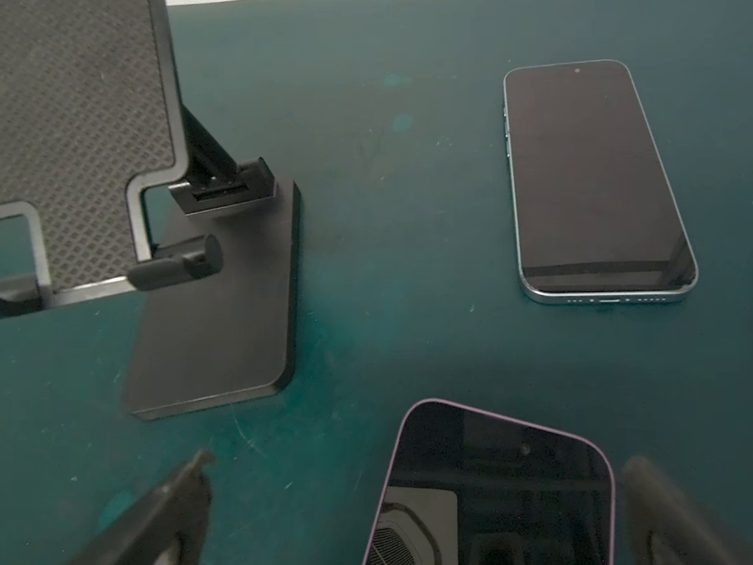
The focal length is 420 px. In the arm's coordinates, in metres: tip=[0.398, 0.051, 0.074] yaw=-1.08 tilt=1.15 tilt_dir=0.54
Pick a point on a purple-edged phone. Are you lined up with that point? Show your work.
Purple-edged phone: at (497, 516)
Spot straight below the gripper: (434, 523)
Error right in the image ≈ 0.021 m
Error up in the image ≈ 0.000 m
Image right, in the arm's axes = (cos(yaw), sin(yaw)) = (cos(-1.08), sin(-1.08)) = (0.471, -0.882)
Image up, in the arm's axes = (-sin(yaw), cos(yaw)) = (0.882, 0.471)
Move = error right × image right + error up × image up = 0.021 × (0.471, -0.882) + 0.000 × (0.882, 0.471) = (0.010, -0.019) m
Goal = tip + move = (0.398, 0.051) + (0.010, -0.019) = (0.408, 0.032) m
Length of the move = √(0.010² + (-0.019)²) = 0.021 m
Lined up (within 0.02 m)? 0.021 ≥ 0.02, so no
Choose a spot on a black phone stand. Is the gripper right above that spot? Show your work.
Black phone stand: at (71, 117)
Spot straight below the gripper: (434, 523)
Error right in the image ≈ -0.099 m
Error up in the image ≈ 0.088 m
Image right, in the arm's axes = (cos(yaw), sin(yaw)) = (cos(-1.08), sin(-1.08)) = (0.471, -0.882)
Image up, in the arm's axes = (-sin(yaw), cos(yaw)) = (0.882, 0.471)
Move = error right × image right + error up × image up = -0.099 × (0.471, -0.882) + 0.088 × (0.882, 0.471) = (0.031, 0.129) m
Goal = tip + move = (0.398, 0.051) + (0.031, 0.129) = (0.429, 0.180) m
Length of the move = √(0.031² + 0.129²) = 0.133 m
Lined up (within 0.02 m)? 0.133 ≥ 0.02, so no
